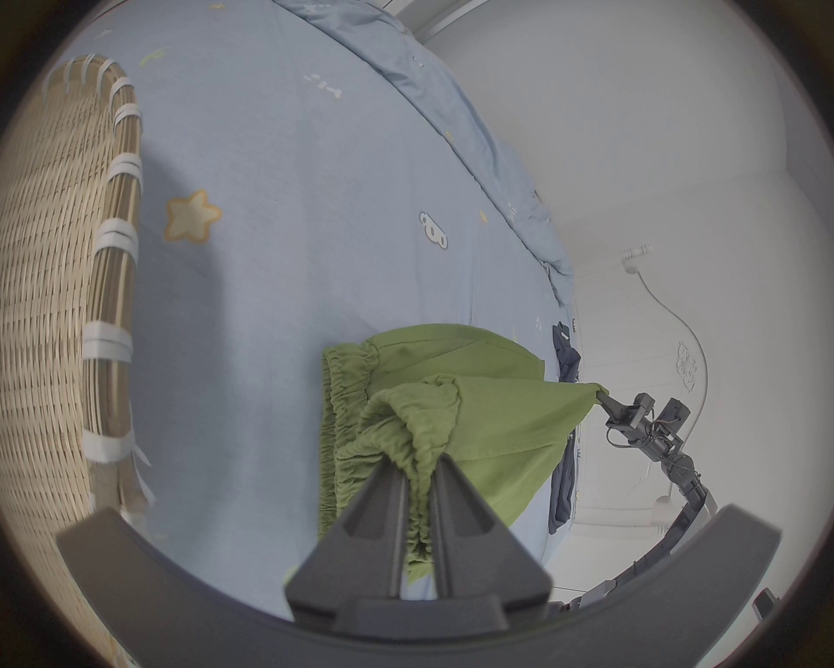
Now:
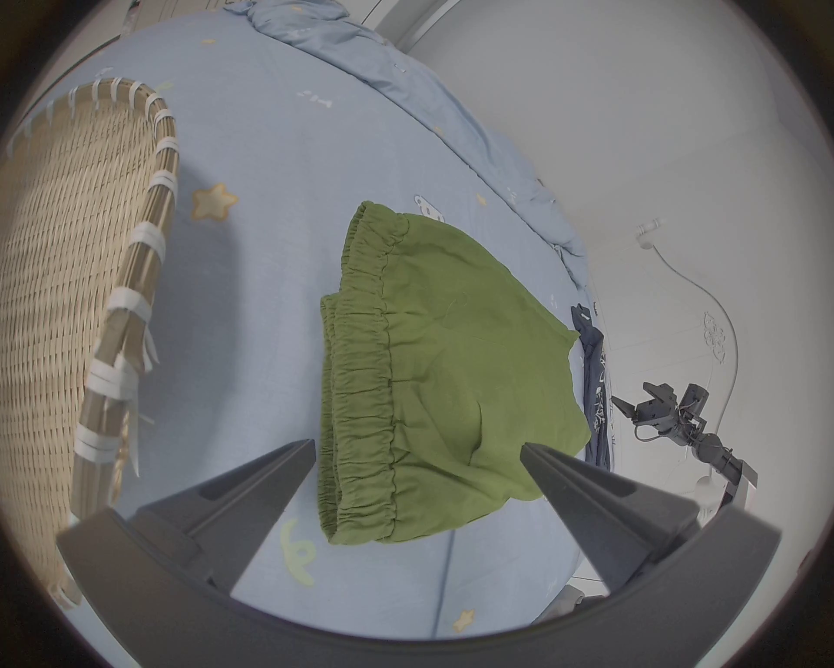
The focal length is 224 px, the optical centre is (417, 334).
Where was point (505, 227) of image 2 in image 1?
[502, 247]
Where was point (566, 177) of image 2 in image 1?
[561, 192]
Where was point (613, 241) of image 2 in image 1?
[598, 261]
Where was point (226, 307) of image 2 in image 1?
[211, 361]
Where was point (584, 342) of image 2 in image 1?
[561, 362]
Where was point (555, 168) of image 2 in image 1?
[551, 182]
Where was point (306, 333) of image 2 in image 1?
[304, 387]
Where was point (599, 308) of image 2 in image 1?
[577, 325]
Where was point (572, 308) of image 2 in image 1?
[553, 327]
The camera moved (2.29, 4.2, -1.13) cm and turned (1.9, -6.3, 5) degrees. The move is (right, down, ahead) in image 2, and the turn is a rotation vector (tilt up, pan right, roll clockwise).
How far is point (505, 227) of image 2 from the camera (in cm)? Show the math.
Same point in image 1: (502, 247)
Lens distortion: too large to triangulate
Estimated depth ≈ 42.9 cm
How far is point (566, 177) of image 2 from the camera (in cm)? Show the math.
Same point in image 1: (561, 192)
Lens distortion: too large to triangulate
Estimated depth ≈ 118.1 cm
